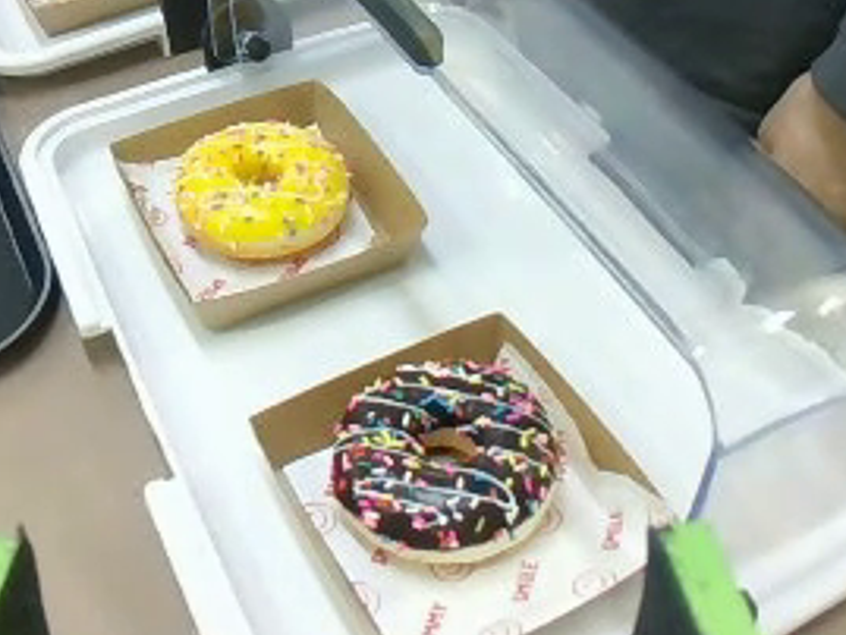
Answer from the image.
[request] Were this image turned on its side clockwise, would the yellow donut at [265, 193] be shown below or above the sprinkled chocolate donut at [445, 463]?
[reply] Above.
[request] After applying np.flipud to the image, which would appear lower, the yellow donut at [265, 193] or the sprinkled chocolate donut at [445, 463]?
[reply] The yellow donut.
[request] Would a left-to-right scan of this photo reach the yellow donut at [265, 193] before the sprinkled chocolate donut at [445, 463]?
[reply] Yes.
